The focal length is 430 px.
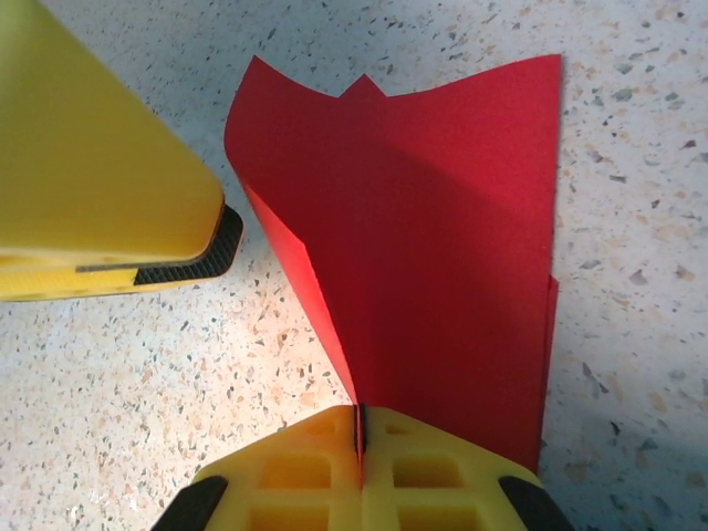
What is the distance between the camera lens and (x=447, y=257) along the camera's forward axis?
4.21 inches

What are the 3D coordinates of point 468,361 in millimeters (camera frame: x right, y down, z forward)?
(25, 20, 97)

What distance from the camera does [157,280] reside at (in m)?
0.10

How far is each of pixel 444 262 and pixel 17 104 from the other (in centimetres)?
8.6

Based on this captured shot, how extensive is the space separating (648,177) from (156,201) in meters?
0.10

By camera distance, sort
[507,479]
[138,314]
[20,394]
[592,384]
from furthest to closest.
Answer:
[20,394]
[138,314]
[592,384]
[507,479]

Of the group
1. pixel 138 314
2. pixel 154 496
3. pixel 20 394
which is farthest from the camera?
pixel 20 394

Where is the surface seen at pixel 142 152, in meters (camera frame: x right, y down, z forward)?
(-0.033, -0.018, 0.066)

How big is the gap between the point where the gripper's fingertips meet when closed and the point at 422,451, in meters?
0.03

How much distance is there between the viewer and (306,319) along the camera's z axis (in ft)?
0.42

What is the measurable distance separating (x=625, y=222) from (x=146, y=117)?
93 mm

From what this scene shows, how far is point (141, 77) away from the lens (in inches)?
9.33

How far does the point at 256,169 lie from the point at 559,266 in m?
0.10

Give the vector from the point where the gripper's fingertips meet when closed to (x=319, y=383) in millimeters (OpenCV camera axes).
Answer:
(-11, -4, 26)

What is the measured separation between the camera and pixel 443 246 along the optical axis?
4.27 inches

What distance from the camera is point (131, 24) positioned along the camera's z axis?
0.883 ft

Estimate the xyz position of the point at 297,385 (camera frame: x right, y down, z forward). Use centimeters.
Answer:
(-1.7, 3.3, 12.2)

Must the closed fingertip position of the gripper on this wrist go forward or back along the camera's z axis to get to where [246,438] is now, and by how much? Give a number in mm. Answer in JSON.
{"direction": "forward", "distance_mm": 33}

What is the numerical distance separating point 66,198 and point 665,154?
4.34 inches

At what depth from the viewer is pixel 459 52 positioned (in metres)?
0.13

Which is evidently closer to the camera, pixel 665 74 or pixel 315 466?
pixel 315 466

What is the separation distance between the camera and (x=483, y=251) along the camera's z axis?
103mm

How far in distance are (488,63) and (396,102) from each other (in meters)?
0.03

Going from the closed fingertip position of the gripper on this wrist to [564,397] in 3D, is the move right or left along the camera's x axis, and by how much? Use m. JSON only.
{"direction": "right", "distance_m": 0.041}

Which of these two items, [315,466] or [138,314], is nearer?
[315,466]

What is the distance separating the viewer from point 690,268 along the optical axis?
8.2 centimetres

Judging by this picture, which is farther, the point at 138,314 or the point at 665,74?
the point at 138,314
